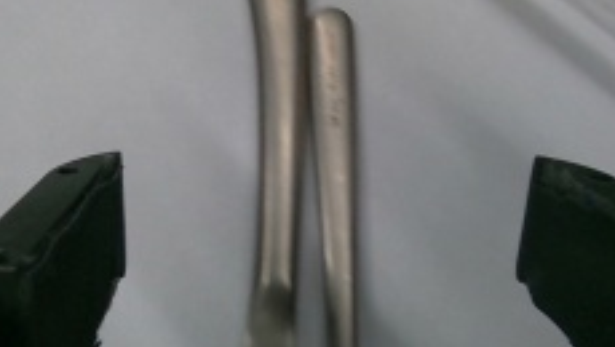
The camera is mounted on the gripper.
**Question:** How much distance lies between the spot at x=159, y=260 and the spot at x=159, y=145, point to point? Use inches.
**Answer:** About 1.2 inches, straight-line.

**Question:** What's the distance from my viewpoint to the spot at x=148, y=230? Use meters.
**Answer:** About 0.149 meters.

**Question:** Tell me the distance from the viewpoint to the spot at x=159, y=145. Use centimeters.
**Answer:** Approximately 15.6 centimeters.

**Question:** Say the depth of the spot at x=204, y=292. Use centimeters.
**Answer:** Estimated at 14.5 centimeters.

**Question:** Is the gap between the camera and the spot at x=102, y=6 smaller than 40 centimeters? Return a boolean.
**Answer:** True

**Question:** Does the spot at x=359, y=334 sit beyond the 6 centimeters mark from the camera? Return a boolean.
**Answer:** True

